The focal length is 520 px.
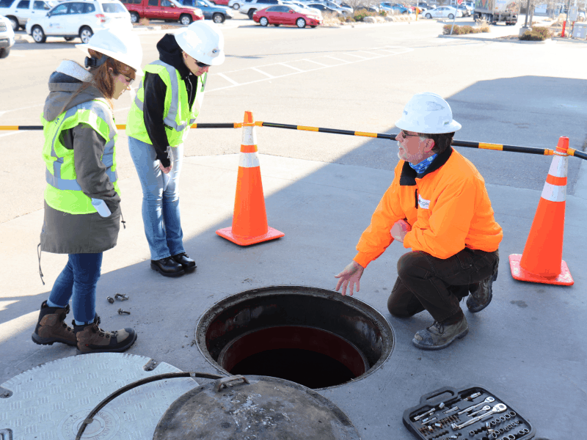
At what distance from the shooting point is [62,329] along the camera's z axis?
9.78 ft

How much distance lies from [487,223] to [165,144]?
219 centimetres

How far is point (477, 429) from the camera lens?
248 centimetres

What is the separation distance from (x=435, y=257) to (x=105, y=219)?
6.07 ft

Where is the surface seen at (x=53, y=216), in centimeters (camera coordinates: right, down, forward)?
(-124, -2, 267)

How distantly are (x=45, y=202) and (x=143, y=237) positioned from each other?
73.7 inches

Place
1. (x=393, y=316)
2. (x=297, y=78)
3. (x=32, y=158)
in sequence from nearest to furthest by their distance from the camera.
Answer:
(x=393, y=316)
(x=32, y=158)
(x=297, y=78)

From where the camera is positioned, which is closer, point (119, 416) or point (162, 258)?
point (119, 416)

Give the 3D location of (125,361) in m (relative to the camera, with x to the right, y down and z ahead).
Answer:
(-0.93, 0.78, 2.86)

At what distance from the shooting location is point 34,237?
176 inches

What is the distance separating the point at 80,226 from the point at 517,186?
5192 millimetres

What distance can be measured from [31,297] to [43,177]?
2.91 metres

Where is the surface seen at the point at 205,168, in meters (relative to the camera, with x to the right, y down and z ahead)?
(-1.10, -0.65, 6.52)

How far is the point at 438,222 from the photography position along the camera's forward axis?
2820 millimetres

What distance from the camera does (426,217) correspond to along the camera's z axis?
299 cm

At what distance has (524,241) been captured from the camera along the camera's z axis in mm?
4660

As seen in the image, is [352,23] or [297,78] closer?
[297,78]

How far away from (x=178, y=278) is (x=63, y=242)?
1350mm

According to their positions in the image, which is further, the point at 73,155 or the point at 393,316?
the point at 393,316

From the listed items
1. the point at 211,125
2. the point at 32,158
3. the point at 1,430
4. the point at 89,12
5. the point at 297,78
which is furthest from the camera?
the point at 89,12

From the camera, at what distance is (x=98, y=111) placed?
2.50 m

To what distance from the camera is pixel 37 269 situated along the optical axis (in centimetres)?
396

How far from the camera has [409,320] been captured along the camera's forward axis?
3.46 m
